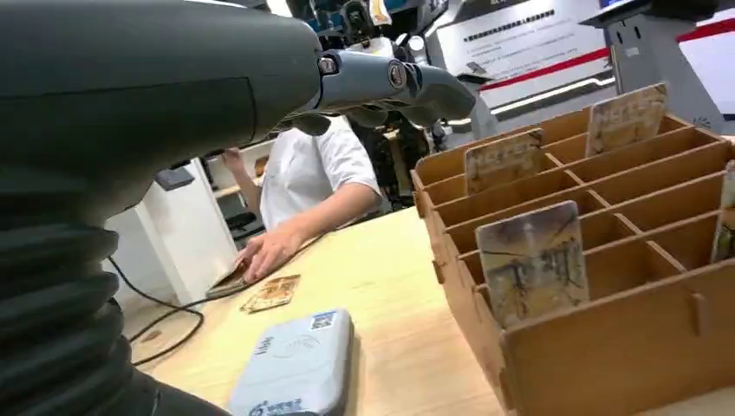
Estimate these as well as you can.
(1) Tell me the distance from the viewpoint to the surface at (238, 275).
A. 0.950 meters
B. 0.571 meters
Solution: B
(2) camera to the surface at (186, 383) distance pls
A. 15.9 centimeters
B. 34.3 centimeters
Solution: B
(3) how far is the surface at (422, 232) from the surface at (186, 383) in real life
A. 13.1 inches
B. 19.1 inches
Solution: A
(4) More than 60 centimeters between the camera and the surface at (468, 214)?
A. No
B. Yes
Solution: A
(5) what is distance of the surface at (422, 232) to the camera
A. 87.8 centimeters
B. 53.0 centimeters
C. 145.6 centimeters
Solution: B
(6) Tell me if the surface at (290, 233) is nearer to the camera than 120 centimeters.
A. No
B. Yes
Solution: B
